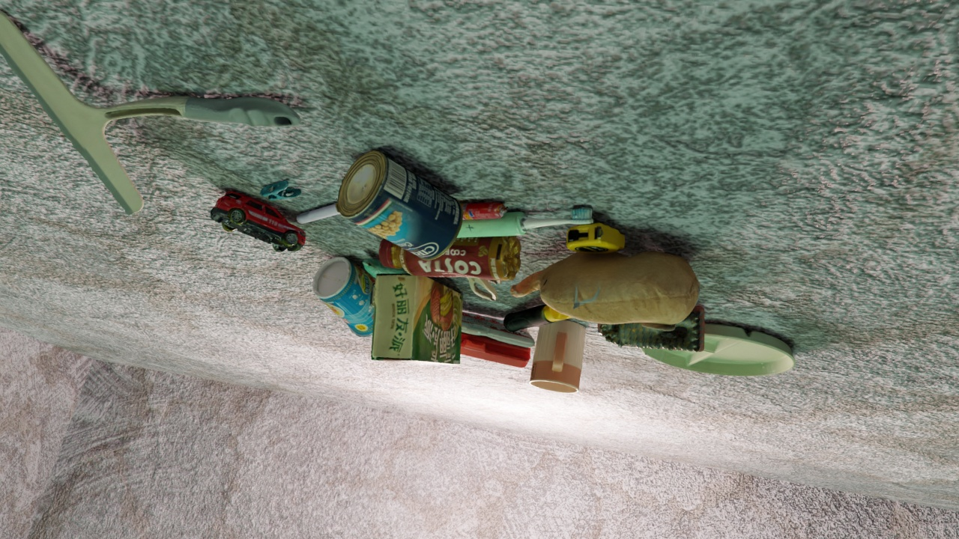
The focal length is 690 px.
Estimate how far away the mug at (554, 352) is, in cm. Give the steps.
Opposite edges: (563, 320), (553, 391)
Actual size parallel to the image plane ≈ 11.6 cm
Apparent size = √((563 - 553)² + (391 - 320)²) = 72 px
Distance = focal length · actual size / apparent size = 690 · 11.6 / 72 = 111.2 cm
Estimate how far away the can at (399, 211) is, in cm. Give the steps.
Opposite edges: (345, 173), (453, 242)
Actual size parallel to the image plane ≈ 13.1 cm
Apparent size = √((453 - 345)² + (242 - 173)²) = 128 px
Distance = focal length · actual size / apparent size = 690 · 13.1 / 128 = 70.6 cm
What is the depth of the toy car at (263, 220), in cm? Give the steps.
Opposite edges: (215, 203), (306, 239)
Actual size parallel to the image plane ≈ 12.4 cm
Apparent size = √((306 - 215)² + (239 - 203)²) = 98 px
Distance = focal length · actual size / apparent size = 690 · 12.4 / 98 = 87.3 cm
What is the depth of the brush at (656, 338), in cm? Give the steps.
Opposite edges: (599, 331), (704, 311)
Actual size parallel to the image plane ≈ 15.0 cm
Apparent size = √((704 - 599)² + (331 - 311)²) = 107 px
Distance = focal length · actual size / apparent size = 690 · 15.0 / 107 = 96.7 cm
